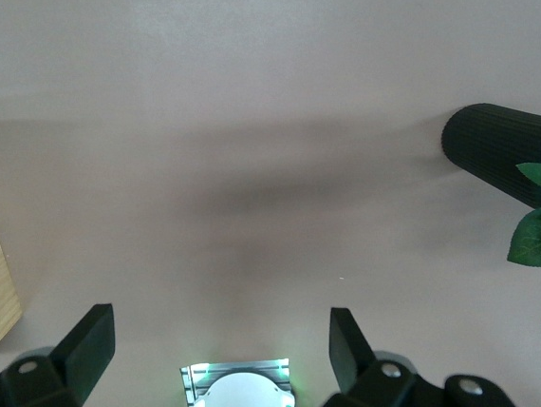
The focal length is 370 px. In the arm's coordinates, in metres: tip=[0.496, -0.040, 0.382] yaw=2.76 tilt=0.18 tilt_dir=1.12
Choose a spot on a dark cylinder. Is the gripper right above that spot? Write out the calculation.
Dark cylinder: at (498, 150)
Where the gripper would land: (241, 143)
Offset right in the image: about 0.283 m
Offset up in the image: about 0.015 m
Image right, in the arm's axes = (cos(yaw), sin(yaw)) = (cos(2.76), sin(2.76)) = (-0.928, 0.372)
Image up, in the arm's axes = (-sin(yaw), cos(yaw)) = (-0.372, -0.928)
Move = offset right * image right + offset up * image up = 0.283 * (-0.928, 0.372) + 0.015 * (-0.372, -0.928) = (-0.268, 0.091) m
Target = tip + move = (0.496, -0.040) + (-0.268, 0.091) = (0.228, 0.051) m
Length of the move = sqrt((-0.268)^2 + 0.091^2) = 0.283 m
Lined up (within 0.02 m)? 0.283 >= 0.02, so no
